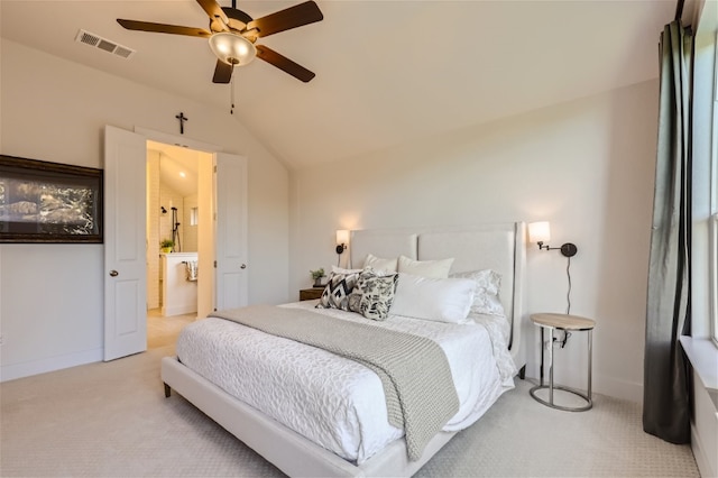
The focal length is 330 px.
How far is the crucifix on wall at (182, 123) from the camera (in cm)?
418.8
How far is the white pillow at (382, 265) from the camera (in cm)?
353.3
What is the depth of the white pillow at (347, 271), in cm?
343.0
